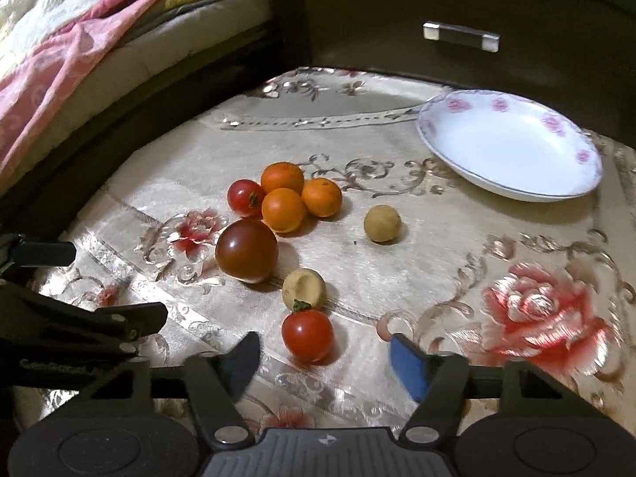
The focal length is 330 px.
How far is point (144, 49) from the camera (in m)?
0.263
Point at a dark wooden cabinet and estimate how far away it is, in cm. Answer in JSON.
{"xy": [481, 4], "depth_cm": 25.0}
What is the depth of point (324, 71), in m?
0.416
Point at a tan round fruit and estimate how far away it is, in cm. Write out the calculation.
Position in the image: (305, 288)
Endpoints: (281, 291), (325, 287)
Size in the image = sqrt((325 - 281)**2 + (291 - 287)**2) = 44 px
Actual size ~ 2.6 cm
Distance = focal length * actual size / size in the image = 330 * 2.6 / 44 = 19.5 cm
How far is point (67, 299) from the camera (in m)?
0.217
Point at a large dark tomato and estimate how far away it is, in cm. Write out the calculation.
Position in the image: (247, 250)
Endpoints: (239, 280), (255, 219)
Size in the image = sqrt((255 - 239)**2 + (280 - 219)**2) = 63 px
Actual size ~ 4.0 cm
Distance = focal length * actual size / size in the image = 330 * 4.0 / 63 = 21.0 cm
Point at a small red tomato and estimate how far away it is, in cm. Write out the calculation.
Position in the image: (307, 335)
Endpoints: (285, 318), (331, 351)
Size in the image = sqrt((331 - 285)**2 + (351 - 318)**2) = 57 px
Actual size ~ 3.0 cm
Distance = focal length * actual size / size in the image = 330 * 3.0 / 57 = 17.4 cm
